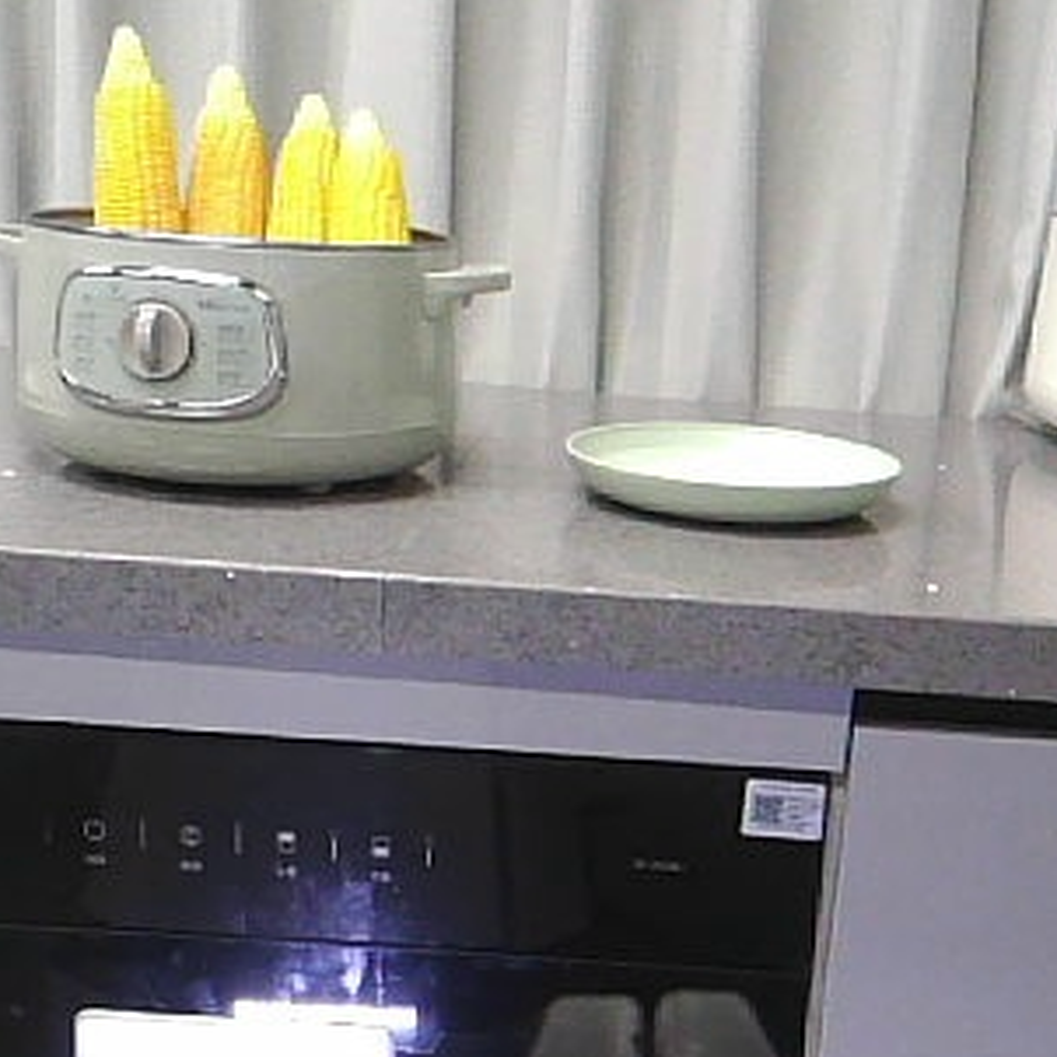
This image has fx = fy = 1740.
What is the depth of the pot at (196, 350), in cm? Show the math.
Real span ≈ 23.6 cm
Endpoints: (16, 339), (453, 366)
Apparent span = √((453 - 16)² + (366 - 339)²) = 438 px
Distance = focal length · real span / apparent span = 1740 · 23.6 / 438 = 93.8 cm
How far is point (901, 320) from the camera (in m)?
1.410
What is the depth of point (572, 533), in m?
0.925
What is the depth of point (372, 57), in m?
1.356
